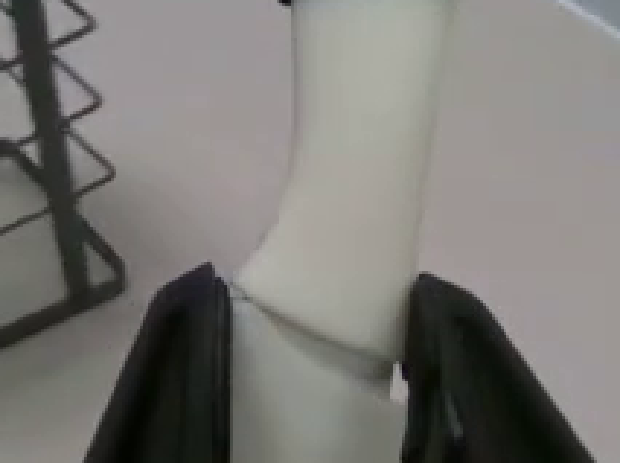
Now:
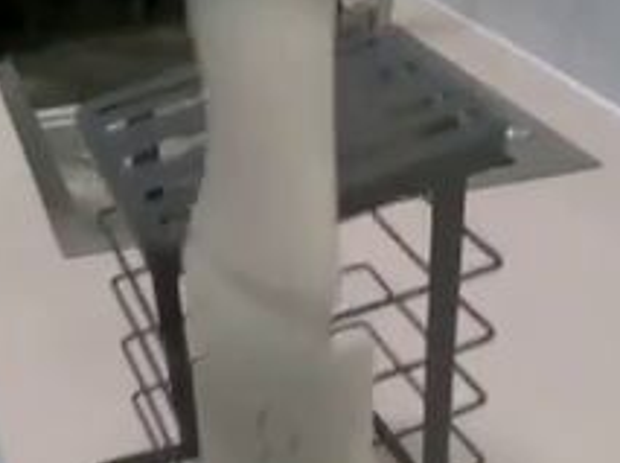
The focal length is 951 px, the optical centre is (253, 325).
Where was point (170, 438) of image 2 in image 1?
out of view
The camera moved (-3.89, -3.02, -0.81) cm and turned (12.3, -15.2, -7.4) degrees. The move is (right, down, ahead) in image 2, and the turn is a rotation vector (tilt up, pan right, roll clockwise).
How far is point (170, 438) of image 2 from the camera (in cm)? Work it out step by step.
Match in image 1: out of view, so can't triangulate
Depth by eye ≈ 41.1 cm
